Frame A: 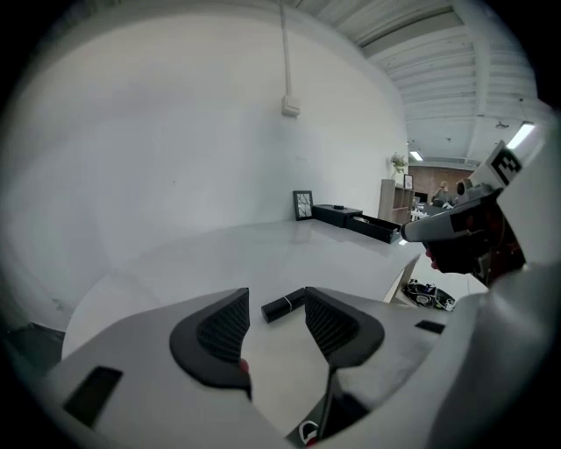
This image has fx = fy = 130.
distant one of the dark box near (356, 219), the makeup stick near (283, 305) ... dark box
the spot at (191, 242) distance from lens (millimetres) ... 416
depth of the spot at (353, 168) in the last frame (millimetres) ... 823
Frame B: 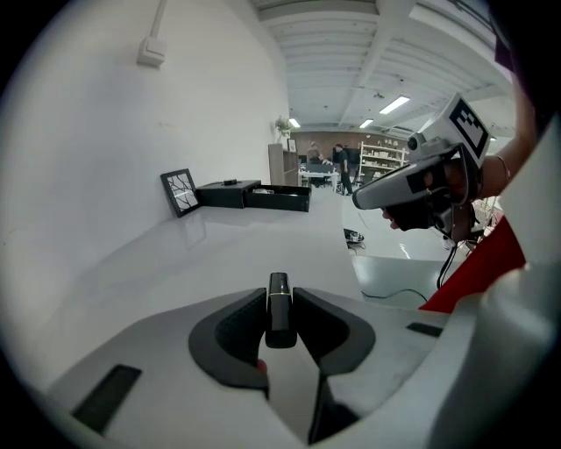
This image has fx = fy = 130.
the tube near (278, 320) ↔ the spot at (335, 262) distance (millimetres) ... 143
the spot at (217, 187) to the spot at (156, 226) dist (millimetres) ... 242
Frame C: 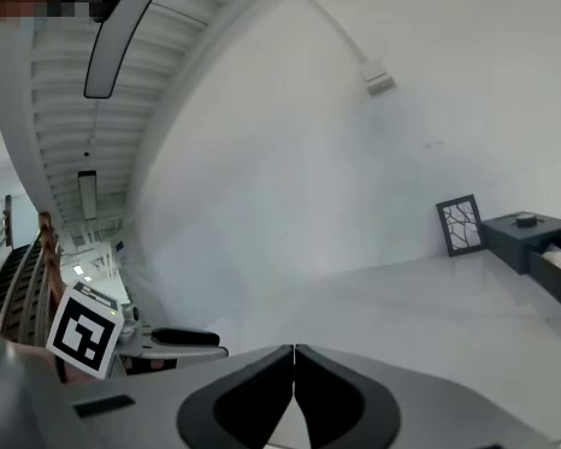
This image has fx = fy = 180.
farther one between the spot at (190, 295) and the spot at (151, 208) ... spot at (151, 208)
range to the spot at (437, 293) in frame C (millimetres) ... 255
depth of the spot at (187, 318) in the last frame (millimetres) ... 1612
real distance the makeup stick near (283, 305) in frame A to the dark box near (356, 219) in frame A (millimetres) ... 460
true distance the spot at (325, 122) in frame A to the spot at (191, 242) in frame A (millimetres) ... 902
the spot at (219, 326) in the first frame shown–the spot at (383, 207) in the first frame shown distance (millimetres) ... 1431
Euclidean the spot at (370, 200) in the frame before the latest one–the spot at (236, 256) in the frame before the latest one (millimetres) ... 216
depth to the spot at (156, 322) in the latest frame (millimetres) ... 2179
